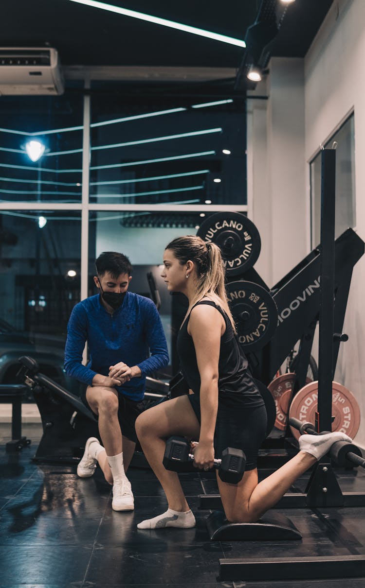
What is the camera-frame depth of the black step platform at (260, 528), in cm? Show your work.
Edges: (206, 527), (296, 527)
Actual size across the view ≈ 36.5 cm
Size in the image = 296 − 206 = 90 px
Focal length ≈ 560 px
Depth = focal length × actual size / size in the image = 560 × 36.5 / 90 = 227.1 cm
